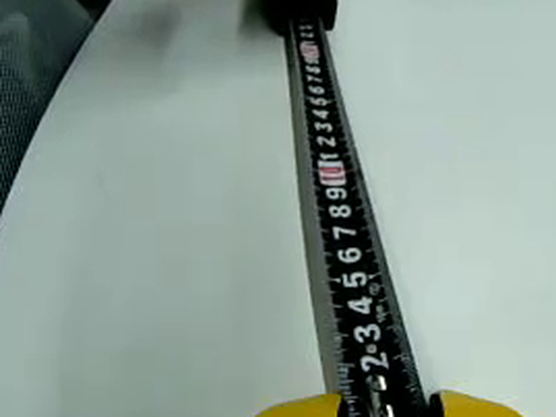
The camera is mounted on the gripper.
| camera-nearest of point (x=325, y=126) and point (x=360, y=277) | Point (x=360, y=277). |
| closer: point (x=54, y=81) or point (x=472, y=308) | Point (x=472, y=308). |
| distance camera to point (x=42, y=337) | 16 centimeters. |
